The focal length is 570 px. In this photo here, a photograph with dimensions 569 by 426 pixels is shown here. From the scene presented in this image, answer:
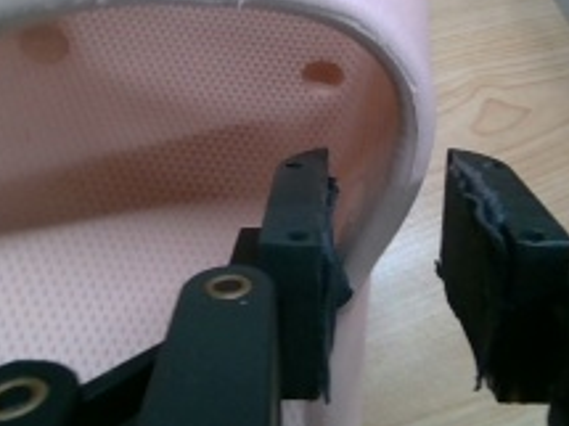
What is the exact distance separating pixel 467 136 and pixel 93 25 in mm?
106

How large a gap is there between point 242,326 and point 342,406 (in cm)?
7.8

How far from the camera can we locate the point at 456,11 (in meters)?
0.179

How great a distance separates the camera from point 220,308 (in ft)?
0.231

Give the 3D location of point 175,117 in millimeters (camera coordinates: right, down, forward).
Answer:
(-27, -24, 146)

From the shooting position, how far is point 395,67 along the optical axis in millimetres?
78

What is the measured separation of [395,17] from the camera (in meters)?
0.079

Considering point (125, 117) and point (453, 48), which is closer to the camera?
point (125, 117)

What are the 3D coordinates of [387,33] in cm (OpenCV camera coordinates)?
(1.4, -2.5, 7.7)

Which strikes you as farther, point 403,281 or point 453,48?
point 453,48

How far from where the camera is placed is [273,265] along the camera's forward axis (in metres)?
0.077

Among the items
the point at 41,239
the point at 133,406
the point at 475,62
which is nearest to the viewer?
the point at 133,406

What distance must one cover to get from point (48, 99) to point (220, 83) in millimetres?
41

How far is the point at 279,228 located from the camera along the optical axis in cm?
8.0

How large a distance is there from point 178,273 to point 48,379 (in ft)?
0.223

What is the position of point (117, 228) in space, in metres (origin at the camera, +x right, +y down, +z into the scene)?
(-0.039, 0.004, 0.139)

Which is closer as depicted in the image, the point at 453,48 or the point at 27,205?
the point at 27,205

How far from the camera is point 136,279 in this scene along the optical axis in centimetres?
13.3

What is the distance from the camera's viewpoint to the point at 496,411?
14.1 cm

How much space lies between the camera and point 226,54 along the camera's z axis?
0.147m

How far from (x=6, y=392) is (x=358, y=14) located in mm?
61

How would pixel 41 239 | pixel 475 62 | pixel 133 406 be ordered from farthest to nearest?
pixel 475 62 > pixel 41 239 > pixel 133 406
